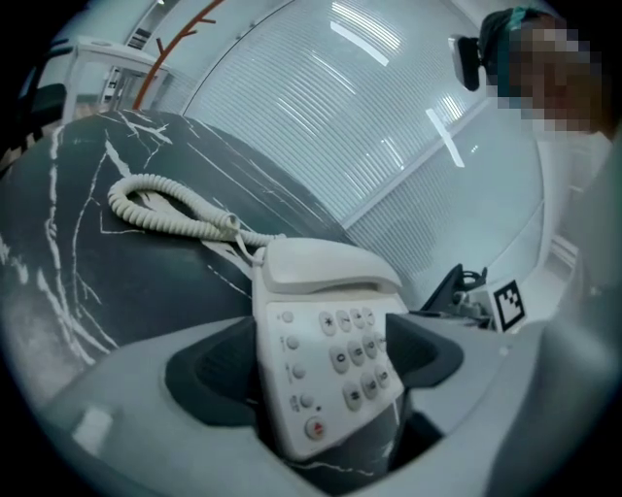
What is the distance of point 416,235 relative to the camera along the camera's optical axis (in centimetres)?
64.3

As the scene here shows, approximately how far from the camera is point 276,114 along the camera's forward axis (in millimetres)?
440

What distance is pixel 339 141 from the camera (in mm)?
514

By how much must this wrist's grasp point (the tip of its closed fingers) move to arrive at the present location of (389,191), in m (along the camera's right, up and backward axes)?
(0.310, 0.289, -0.450)

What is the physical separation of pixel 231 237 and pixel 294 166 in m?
0.540

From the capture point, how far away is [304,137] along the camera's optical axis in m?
0.509

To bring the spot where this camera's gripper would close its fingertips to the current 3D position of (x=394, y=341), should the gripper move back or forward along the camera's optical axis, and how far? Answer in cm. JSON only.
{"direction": "back", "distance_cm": 3.8}

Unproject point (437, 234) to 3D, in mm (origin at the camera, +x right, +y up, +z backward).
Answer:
(651, 67, -637)

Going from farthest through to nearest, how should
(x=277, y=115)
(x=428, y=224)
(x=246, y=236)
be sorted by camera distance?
(x=428, y=224), (x=277, y=115), (x=246, y=236)

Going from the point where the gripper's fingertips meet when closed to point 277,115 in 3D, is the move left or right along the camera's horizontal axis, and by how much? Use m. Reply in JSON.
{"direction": "left", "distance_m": 0.149}

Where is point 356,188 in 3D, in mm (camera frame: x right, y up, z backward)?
(177, 246, -581)

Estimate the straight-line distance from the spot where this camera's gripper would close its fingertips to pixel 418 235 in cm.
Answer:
74.7

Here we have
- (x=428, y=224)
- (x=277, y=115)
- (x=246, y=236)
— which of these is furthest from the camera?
(x=428, y=224)

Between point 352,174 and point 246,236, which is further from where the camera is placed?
point 352,174

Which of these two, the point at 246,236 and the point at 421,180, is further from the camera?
the point at 421,180

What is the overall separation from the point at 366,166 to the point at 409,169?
0.191 metres

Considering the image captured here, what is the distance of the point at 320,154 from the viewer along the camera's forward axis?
0.543 meters

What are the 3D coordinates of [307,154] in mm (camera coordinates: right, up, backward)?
(-27, 379, -542)

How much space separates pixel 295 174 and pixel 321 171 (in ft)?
0.350

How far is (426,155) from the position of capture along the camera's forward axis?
48.1 cm

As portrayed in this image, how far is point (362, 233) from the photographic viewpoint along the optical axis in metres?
0.643

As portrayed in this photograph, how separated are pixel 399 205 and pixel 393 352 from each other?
2.159 feet

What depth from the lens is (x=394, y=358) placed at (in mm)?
70

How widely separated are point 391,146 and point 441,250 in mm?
628

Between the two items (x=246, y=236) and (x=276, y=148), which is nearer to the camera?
(x=246, y=236)

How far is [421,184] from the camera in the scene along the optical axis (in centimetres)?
53.8

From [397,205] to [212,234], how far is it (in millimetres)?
678
